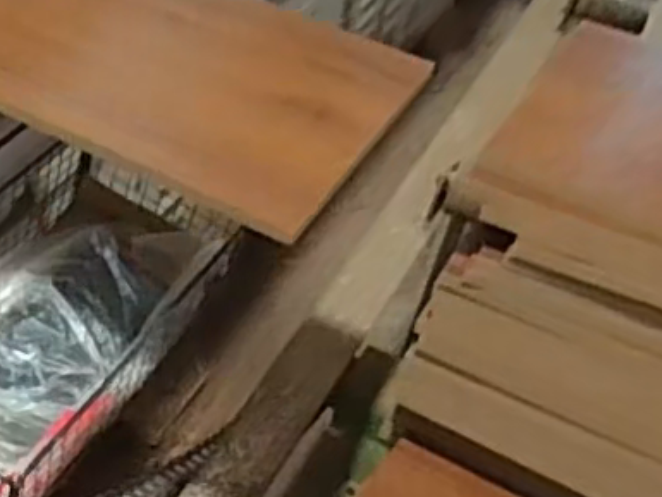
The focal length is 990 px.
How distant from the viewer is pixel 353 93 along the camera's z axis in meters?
0.54

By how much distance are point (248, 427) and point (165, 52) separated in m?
0.33

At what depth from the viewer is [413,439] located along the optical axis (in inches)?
26.29

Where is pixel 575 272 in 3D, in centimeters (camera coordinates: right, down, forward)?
(11.7, 1.4, 54.4)

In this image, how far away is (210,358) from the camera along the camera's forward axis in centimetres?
152.3

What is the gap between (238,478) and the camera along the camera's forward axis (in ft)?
2.35

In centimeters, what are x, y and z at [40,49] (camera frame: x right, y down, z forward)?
(-16.3, -11.3, 54.3)

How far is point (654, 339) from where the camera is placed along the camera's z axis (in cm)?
55.1

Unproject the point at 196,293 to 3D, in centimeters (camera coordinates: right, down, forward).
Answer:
(-8.4, 2.7, 60.5)

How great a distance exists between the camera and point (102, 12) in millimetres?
563

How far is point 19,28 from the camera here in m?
0.55

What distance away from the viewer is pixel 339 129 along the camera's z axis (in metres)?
0.52

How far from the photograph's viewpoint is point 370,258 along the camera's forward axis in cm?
92.5
